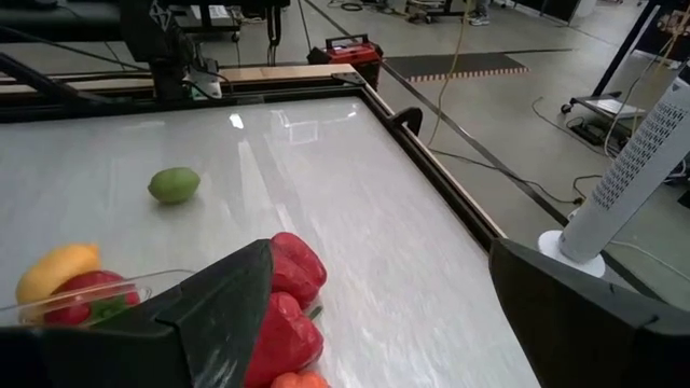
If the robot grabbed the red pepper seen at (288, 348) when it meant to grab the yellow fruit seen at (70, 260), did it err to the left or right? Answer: Right.
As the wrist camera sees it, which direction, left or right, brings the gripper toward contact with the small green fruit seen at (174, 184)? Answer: Left.
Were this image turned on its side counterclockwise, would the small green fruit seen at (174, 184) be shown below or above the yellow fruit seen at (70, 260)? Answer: Above.
